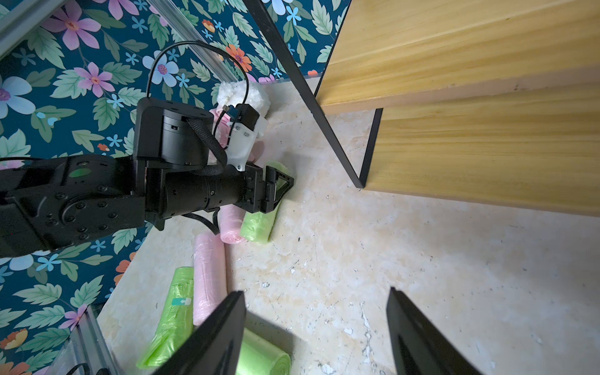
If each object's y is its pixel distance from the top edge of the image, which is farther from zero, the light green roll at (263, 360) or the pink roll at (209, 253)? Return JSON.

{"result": "the light green roll"}

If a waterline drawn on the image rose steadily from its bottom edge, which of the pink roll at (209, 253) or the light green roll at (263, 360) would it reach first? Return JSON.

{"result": "the light green roll"}

